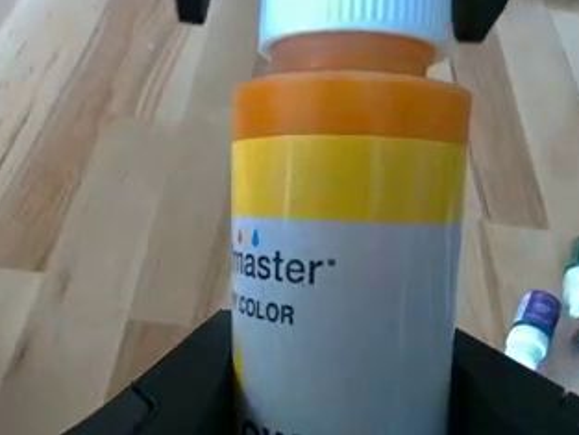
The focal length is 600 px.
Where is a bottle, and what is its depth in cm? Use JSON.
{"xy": [348, 126], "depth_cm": 7.5}
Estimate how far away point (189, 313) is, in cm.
28.6
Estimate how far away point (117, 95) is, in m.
0.38
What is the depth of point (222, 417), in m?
0.08
